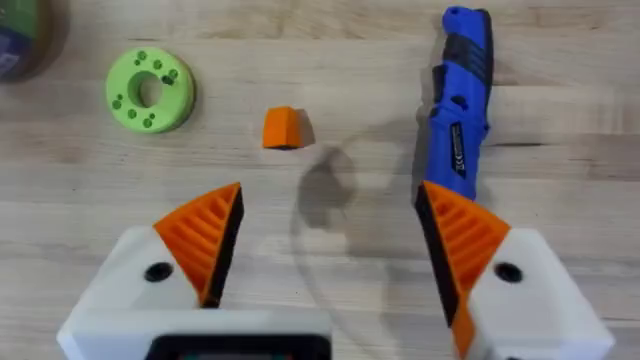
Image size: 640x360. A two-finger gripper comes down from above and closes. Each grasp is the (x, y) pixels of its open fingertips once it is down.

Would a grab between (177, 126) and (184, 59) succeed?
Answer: No

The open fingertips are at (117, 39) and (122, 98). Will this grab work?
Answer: No

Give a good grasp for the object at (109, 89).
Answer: [[154, 91], [168, 42]]

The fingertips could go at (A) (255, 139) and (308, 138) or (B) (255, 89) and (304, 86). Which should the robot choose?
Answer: A

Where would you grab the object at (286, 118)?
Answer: [[255, 128], [305, 126]]

